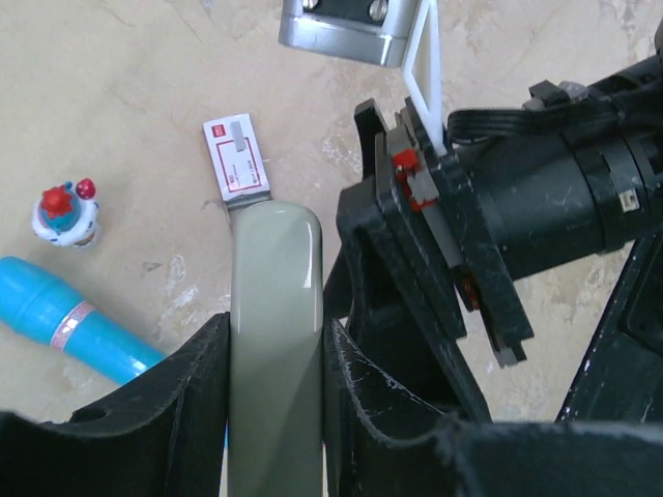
the surface at <343, 137> distance from lens (millimetres): 391
the surface at <55, 337> → the surface at <343, 137> length (millimetres): 271
spatial distance the surface at <262, 34> to the surface at <645, 315> (millimetres): 421
the surface at <262, 34> distance from viewpoint (millimetres): 394
